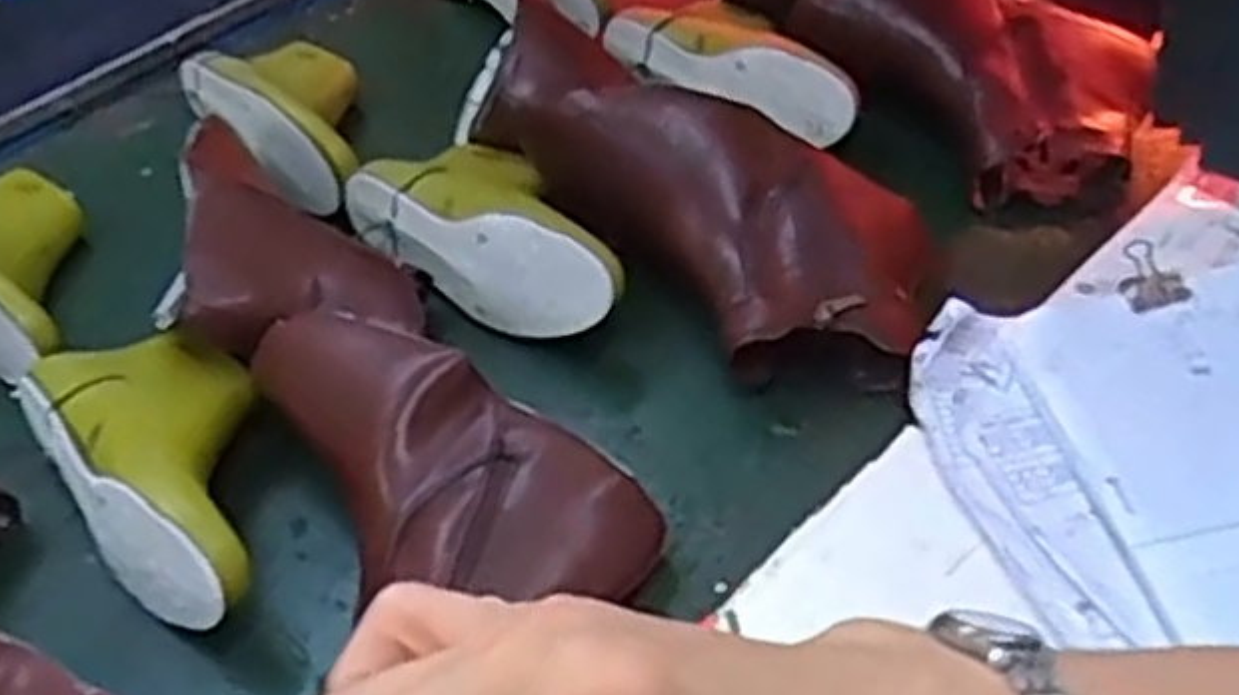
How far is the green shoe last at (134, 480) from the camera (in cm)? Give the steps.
Endpoints: (170, 330), (170, 625)
Physical size ≈ 15.9 cm
Apparent size = 625 − 330 = 295 px
Focal length ≈ 1320 px
Depth = focal length × physical size ÷ apparent size = 1320 × 15.9 ÷ 295 = 71.1 cm
